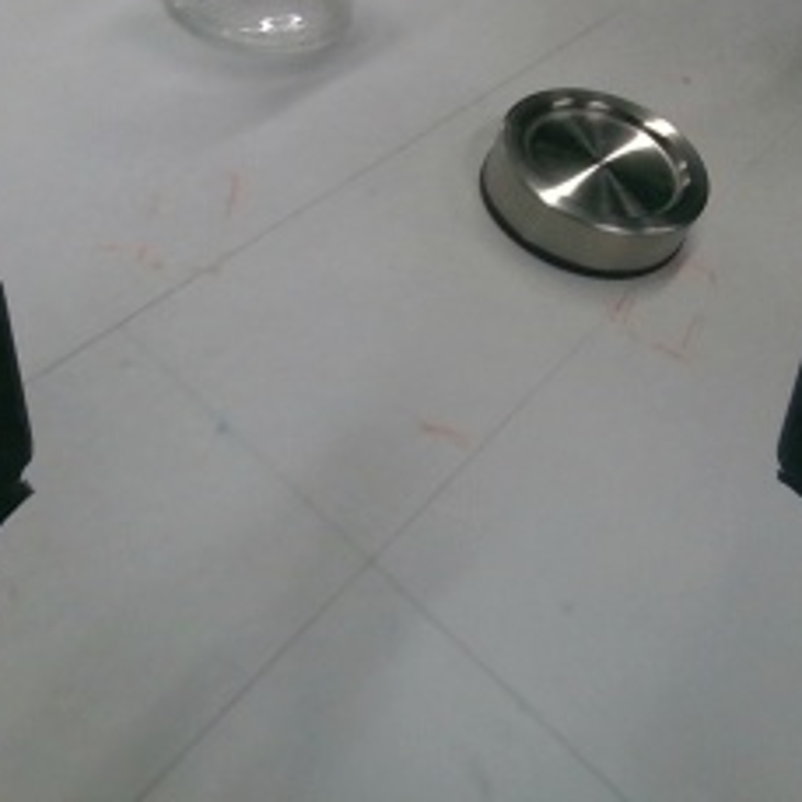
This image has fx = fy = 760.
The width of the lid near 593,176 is 6.7 cm.
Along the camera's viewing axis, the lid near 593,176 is 24.4 cm out.
